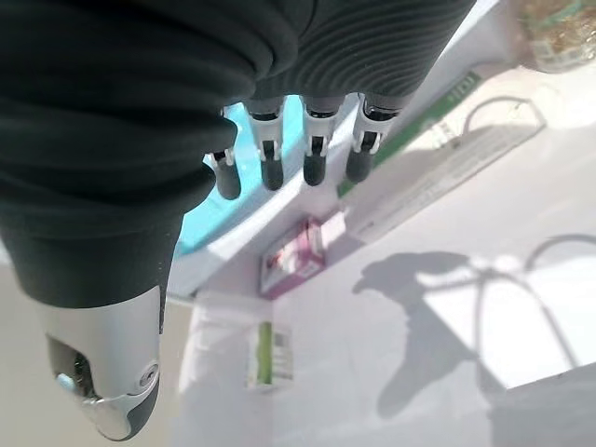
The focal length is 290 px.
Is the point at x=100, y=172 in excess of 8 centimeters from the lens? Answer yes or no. No
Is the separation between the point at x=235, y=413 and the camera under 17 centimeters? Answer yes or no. No
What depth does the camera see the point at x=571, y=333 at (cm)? Roughly 16.5 centimeters.
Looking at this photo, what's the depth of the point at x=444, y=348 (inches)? About 8.5 inches.
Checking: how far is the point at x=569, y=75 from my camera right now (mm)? Its depth is about 204 millimeters.
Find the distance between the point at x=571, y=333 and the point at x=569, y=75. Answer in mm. It comes to 179 millimeters.
